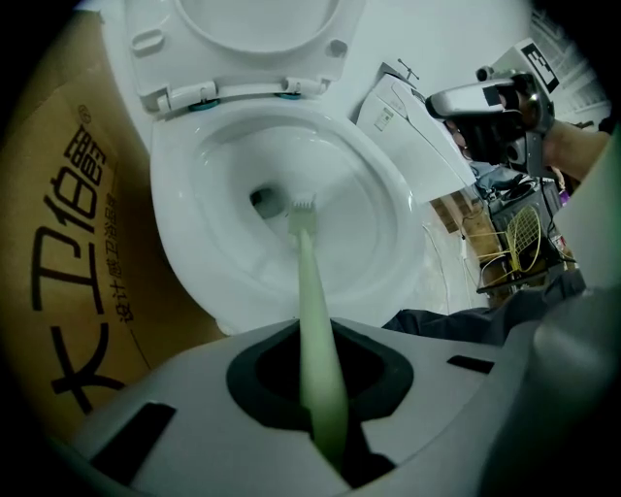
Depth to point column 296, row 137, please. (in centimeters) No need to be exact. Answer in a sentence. Point column 296, row 137 sits 28 centimeters from the camera.
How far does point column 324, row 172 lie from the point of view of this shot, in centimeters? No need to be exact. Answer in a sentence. The distance between the lens and point column 324, row 172 is 31 centimeters.
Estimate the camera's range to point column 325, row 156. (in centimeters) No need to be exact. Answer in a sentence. In camera coordinates, point column 325, row 156 has a depth of 29 centimeters.
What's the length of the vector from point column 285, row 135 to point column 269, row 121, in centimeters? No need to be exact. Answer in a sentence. The 3D distance between point column 285, row 135 and point column 269, row 121 comes to 5 centimeters.
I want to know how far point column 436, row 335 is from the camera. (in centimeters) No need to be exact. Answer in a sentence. Point column 436, row 335 has a depth from the camera of 26 centimeters.
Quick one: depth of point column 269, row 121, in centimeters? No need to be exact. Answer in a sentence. The image puts point column 269, row 121 at a depth of 23 centimeters.
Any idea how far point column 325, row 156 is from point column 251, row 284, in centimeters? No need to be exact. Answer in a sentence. Measured point to point, point column 325, row 156 and point column 251, row 284 are 31 centimeters apart.
